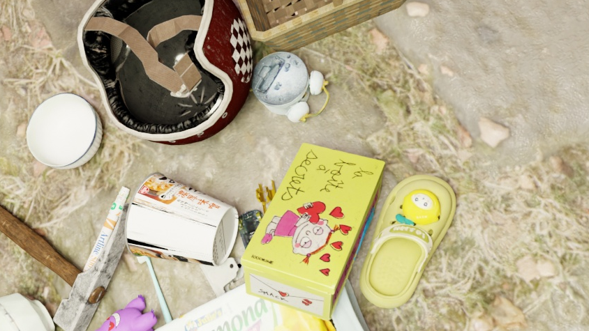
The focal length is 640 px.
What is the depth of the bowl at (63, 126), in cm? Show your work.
Edge pixels: (25, 132), (102, 133)
True span across the view ≈ 12.0 cm
Apparent span = √((102 - 25)² + (133 - 132)²) = 77 px
Depth = focal length · true span / apparent span = 640 · 12.0 / 77 = 99.7 cm
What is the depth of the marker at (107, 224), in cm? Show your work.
Edge pixels: (126, 187), (89, 270)
True span across the view ≈ 13.9 cm
Apparent span = √((126 - 89)² + (270 - 187)²) = 91 px
Depth = focal length · true span / apparent span = 640 · 13.9 / 91 = 97.8 cm
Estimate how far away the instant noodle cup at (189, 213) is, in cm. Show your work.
Edge pixels: (127, 210), (238, 226)
True span across the view ≈ 15.6 cm
Apparent span = √((238 - 127)² + (226 - 210)²) = 112 px
Depth = focal length · true span / apparent span = 640 · 15.6 / 112 = 89.1 cm
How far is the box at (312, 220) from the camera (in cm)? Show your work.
Edge pixels: (341, 150), (278, 303)
True span across the view ≈ 21.3 cm
Apparent span = √((341 - 278)² + (303 - 150)²) = 165 px
Depth = focal length · true span / apparent span = 640 · 21.3 / 165 = 82.6 cm
